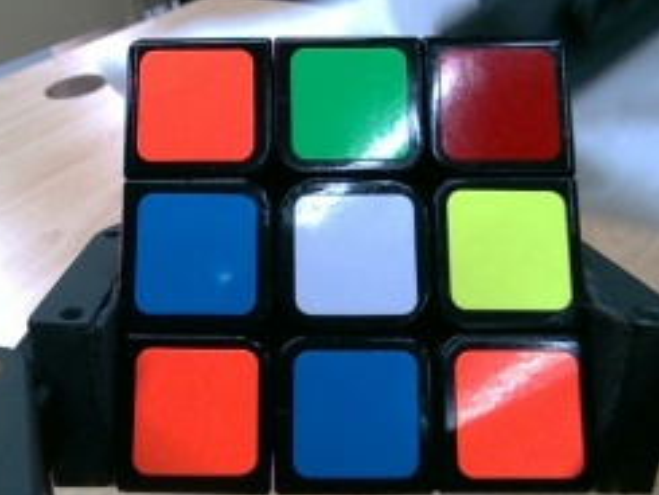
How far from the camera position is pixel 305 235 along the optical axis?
7.8 centimetres

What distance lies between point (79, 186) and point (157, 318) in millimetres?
270

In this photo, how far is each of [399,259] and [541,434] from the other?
0.029 m

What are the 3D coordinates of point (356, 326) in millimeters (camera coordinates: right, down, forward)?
(3, 10, 77)

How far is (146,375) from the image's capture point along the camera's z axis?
0.245ft

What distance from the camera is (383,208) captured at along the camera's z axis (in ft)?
0.263

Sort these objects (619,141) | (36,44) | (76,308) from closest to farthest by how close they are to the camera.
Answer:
(76,308)
(619,141)
(36,44)

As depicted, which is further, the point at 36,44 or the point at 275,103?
the point at 36,44

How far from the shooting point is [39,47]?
1.606m

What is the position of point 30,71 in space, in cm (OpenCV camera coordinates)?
(-25.6, -15.1, 47.3)

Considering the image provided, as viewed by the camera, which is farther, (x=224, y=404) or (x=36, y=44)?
(x=36, y=44)

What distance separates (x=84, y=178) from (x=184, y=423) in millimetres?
284

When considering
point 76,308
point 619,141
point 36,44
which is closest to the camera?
point 76,308

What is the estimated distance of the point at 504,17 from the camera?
4.25 inches

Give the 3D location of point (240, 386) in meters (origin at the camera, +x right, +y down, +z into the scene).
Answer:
(-0.012, 0.018, 0.075)

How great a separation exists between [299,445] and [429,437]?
0.016 meters

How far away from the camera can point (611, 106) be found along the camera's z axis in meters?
0.120

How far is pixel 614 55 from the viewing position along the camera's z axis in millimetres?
115

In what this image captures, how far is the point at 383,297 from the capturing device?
78 mm

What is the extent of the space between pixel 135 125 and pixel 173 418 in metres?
0.040

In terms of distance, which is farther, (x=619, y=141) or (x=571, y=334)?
(x=619, y=141)

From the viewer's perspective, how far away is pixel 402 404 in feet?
0.248

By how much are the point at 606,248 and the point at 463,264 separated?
7.83 inches
